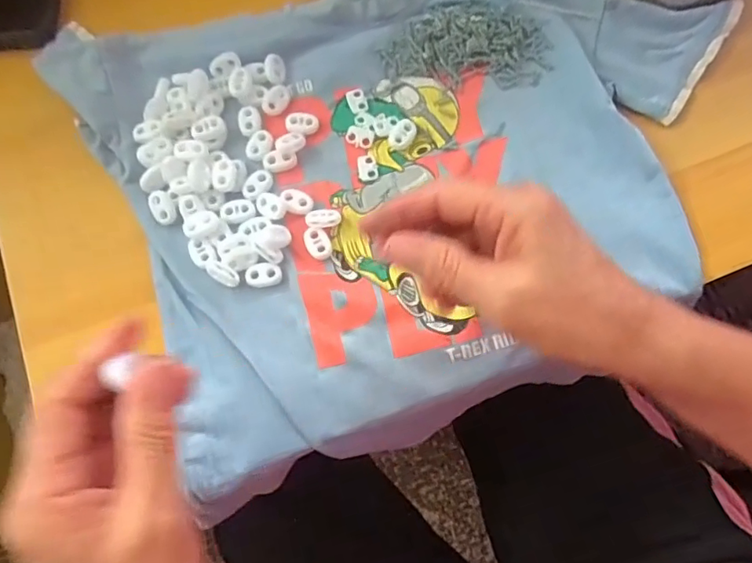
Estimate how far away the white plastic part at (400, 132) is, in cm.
37.0
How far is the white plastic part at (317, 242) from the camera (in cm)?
34.9
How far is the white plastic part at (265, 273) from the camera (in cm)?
34.3
